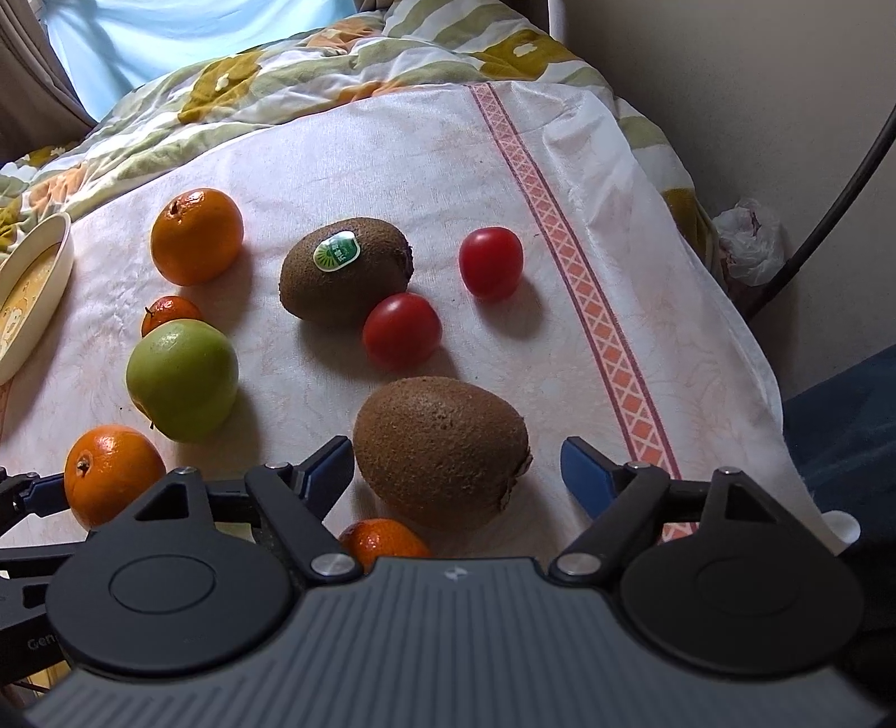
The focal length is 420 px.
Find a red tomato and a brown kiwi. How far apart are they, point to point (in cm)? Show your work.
Red tomato: pixel (402, 332), depth ≈ 16.6 cm
Brown kiwi: pixel (440, 446), depth ≈ 12.1 cm
Difference across the image ≈ 3.8 cm
Depth difference = 16.6 - 12.1 = 4.5 cm
Total distance = √(difference across the image² + depth difference²) = √(3.8² + 4.5²) = 5.9 cm
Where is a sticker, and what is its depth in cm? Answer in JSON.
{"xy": [340, 248], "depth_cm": 17.2}
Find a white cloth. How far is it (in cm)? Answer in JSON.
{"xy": [667, 380], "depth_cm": 16.1}
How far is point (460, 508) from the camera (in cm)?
12.0
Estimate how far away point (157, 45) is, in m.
0.906
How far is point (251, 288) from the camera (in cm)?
21.6
